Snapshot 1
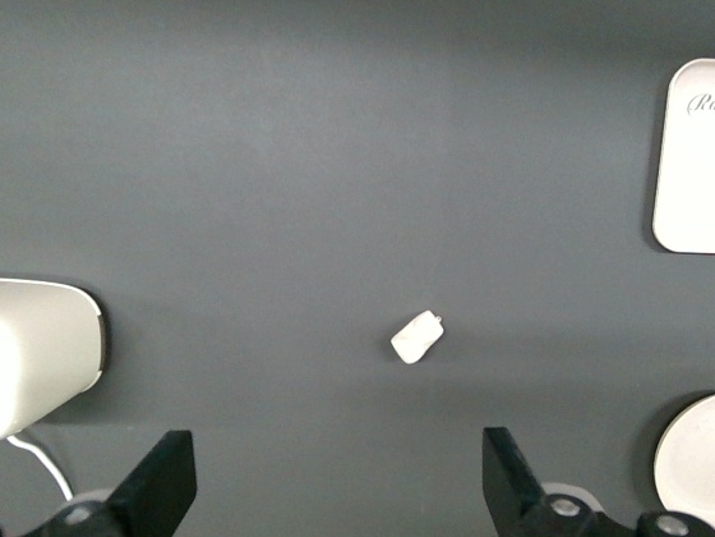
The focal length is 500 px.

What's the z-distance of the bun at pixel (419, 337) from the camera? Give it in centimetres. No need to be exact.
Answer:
58 cm.
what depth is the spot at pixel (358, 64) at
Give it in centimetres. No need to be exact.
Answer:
57 cm.
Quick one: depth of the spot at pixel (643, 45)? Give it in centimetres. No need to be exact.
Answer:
56 cm.
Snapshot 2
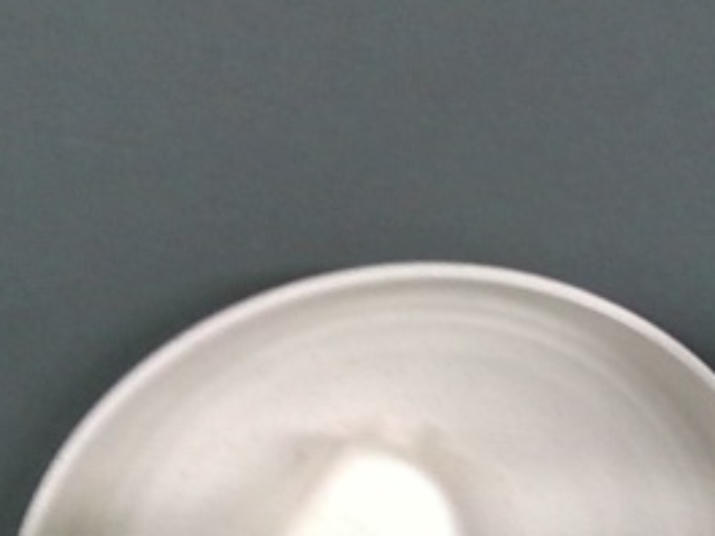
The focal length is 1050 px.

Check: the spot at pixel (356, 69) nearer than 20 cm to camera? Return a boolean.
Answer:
False
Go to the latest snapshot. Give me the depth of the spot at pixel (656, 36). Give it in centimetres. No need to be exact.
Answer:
25 cm.
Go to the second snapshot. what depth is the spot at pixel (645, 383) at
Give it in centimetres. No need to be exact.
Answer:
26 cm.
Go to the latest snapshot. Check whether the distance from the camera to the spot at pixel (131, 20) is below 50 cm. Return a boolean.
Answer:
True
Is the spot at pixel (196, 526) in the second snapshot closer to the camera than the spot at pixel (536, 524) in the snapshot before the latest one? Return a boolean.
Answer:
False
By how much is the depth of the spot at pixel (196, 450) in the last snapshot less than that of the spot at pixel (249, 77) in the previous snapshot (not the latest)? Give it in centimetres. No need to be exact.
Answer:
31 cm.
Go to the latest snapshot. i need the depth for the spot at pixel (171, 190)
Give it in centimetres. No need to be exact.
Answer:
26 cm.
